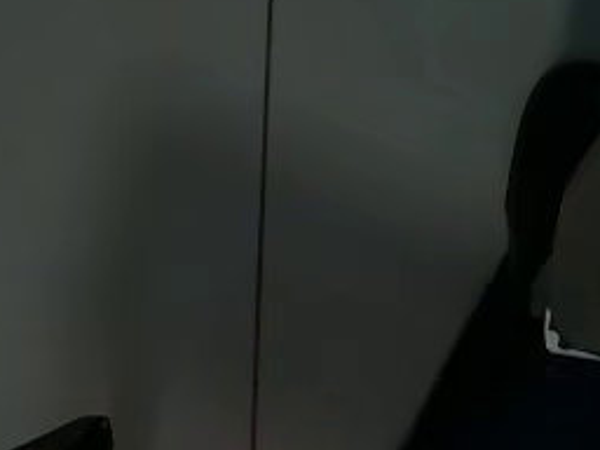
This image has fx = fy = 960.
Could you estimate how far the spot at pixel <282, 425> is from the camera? 672 millimeters
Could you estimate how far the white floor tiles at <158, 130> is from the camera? 617 millimeters
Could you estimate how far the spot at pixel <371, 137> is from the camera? 606 millimeters
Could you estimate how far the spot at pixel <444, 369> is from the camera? 648 millimeters
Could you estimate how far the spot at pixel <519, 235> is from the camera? 602 millimeters
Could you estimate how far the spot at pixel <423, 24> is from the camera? 584 millimeters
